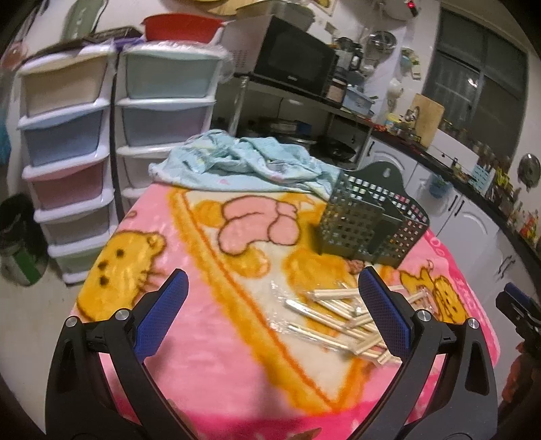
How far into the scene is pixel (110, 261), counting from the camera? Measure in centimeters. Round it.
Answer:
20 cm
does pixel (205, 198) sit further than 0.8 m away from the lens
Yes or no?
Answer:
no
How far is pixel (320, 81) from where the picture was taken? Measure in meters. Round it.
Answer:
0.77 m
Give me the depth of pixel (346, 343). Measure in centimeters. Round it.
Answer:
20 cm
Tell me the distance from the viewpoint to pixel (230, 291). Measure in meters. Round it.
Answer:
0.23 m
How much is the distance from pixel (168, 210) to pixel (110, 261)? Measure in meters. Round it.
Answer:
0.13 m
